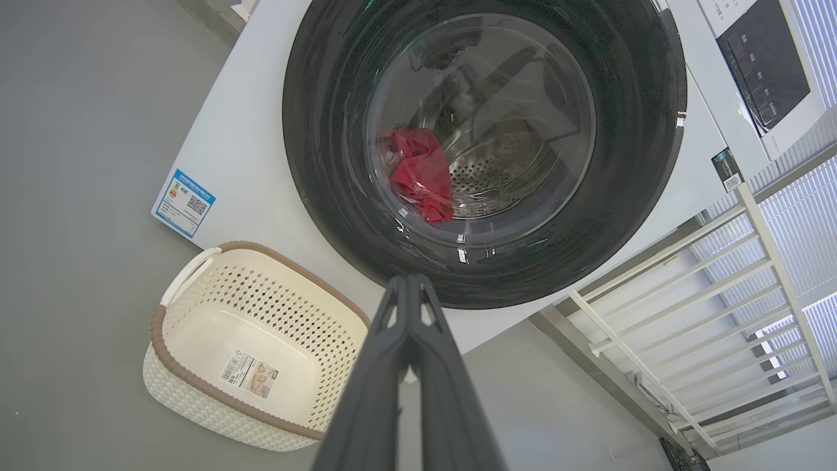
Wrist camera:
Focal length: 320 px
**Question:** the blue sticker at [187, 200] broader than 3 cm
Options: Yes | No
**Answer:** Yes

